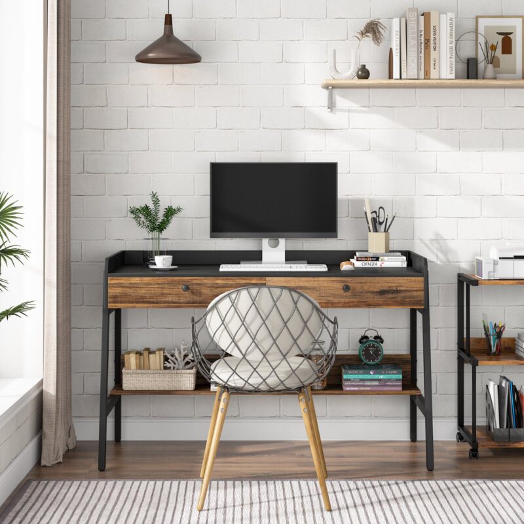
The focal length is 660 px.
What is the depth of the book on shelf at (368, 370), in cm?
315.2
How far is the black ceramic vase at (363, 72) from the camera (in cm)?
317.8
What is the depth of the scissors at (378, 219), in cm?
334.2
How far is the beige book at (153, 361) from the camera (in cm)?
315.8
